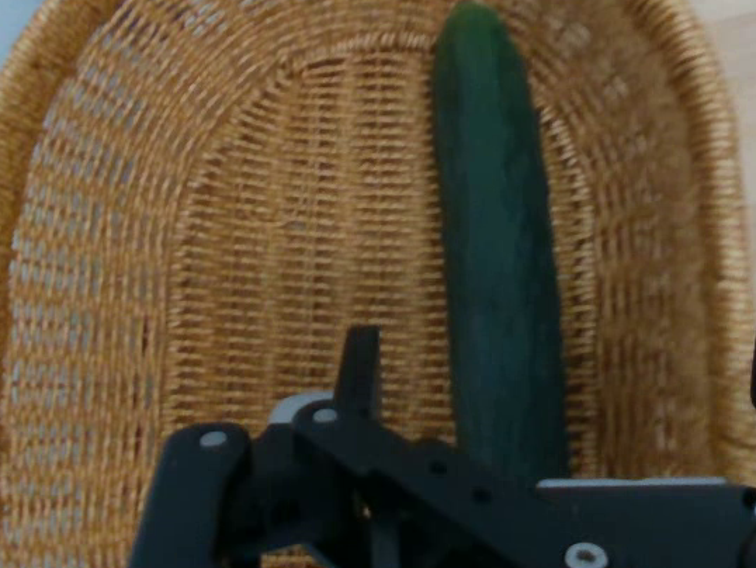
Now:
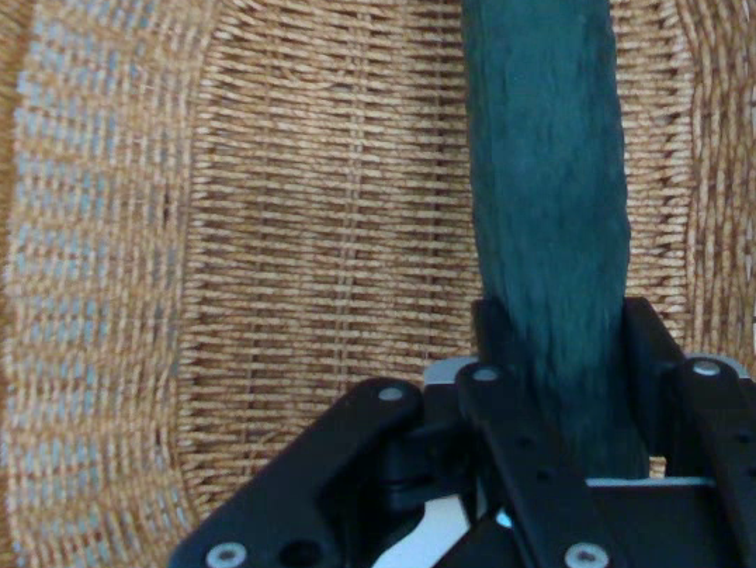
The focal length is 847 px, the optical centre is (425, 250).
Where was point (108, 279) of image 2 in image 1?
[94, 403]
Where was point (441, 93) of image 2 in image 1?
[381, 227]
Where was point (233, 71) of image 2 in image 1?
[203, 214]
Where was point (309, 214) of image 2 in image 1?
[270, 337]
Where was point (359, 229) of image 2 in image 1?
[313, 349]
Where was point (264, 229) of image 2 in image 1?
[231, 352]
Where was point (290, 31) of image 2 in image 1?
[250, 179]
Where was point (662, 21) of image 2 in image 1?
[565, 162]
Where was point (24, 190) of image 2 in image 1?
[18, 332]
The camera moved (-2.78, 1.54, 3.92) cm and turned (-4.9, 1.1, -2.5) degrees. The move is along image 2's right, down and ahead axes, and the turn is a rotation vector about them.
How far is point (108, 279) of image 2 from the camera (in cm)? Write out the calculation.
Match in image 1: (94, 403)
Lens distortion: small
Without the rotation = (94, 403) rotated by (4.9, -1.1, 2.5) degrees = (74, 315)
Parallax in y = 315 - 279 = 36 px
Pixels from centre = 315 - 250 = 65 px
Depth = (focal length · move down - pixels from centre · move ahead) / parallax = (847 · 1.54 - 65 · 3.92) / 36 = (1304.38 - 254.8) / 36 = 1049.58 / 36 = 29.2 cm
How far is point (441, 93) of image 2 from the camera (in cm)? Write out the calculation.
Match in image 1: (381, 227)
Lens distortion: small
Without the rotation = (381, 227) rotated by (4.9, -1.1, 2.5) degrees = (367, 152)
Parallax in x = 367 - 441 = -74 px
Pixels from centre = 367 - 425 = -58 px
Depth = (focal length · move right - pixels from centre · move ahead) / parallax = (847 · (-2.78) - (-58) · 3.92) / (-74) = (-2354.66 - (-227.36)) / (-74) = -2127.3 / (-74) = 28.7 cm
